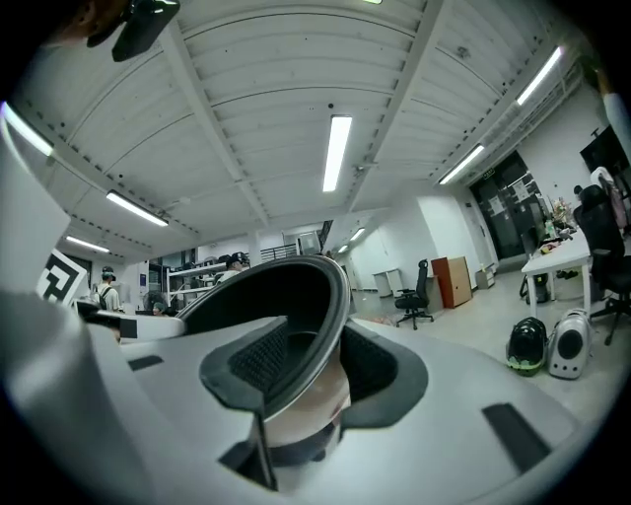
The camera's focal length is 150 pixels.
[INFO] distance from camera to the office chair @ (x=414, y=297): 2.31 m
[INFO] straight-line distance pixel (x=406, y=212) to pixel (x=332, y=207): 1.78 m
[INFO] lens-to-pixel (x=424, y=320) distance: 2.13 m
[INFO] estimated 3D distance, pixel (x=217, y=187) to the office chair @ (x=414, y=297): 3.76 m
